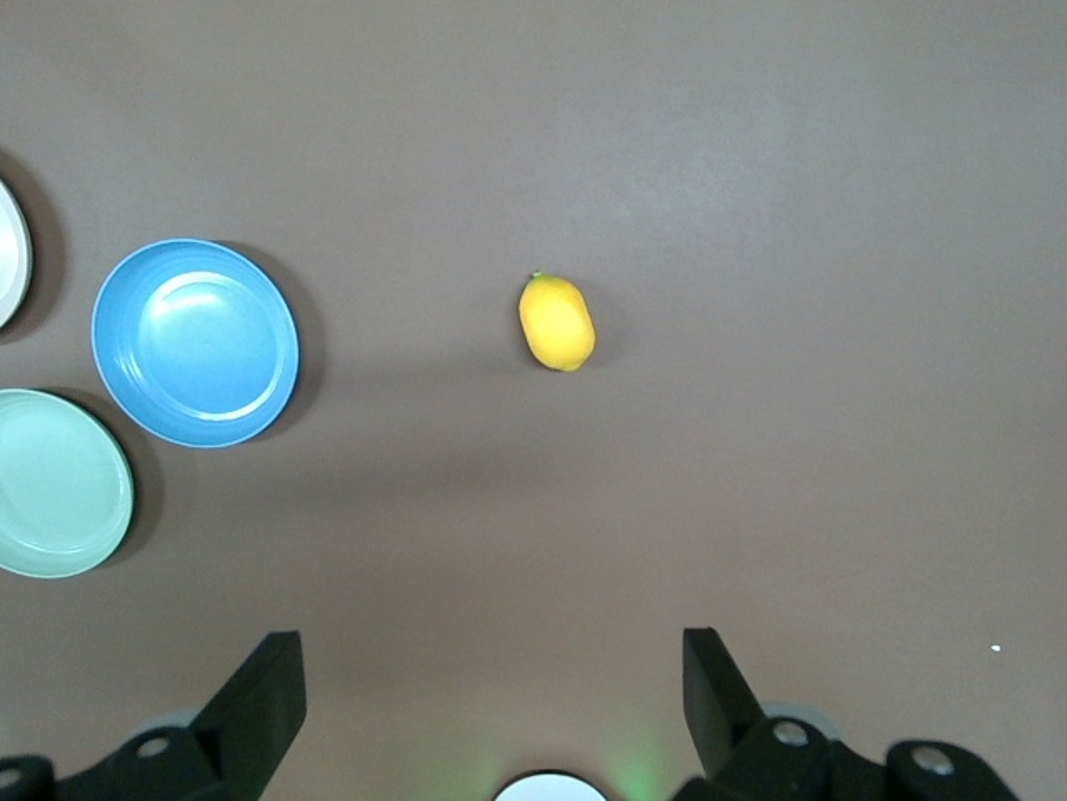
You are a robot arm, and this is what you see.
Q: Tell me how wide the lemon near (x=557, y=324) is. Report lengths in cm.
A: 5.8 cm
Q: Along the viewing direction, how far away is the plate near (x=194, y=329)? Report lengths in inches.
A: 24.3 in
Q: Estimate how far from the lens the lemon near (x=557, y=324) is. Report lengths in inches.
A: 21.5 in
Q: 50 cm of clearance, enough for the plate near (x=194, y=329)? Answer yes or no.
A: yes
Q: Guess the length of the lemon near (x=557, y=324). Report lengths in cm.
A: 9.0 cm
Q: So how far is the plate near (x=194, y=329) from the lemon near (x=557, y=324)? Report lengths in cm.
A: 35.4 cm
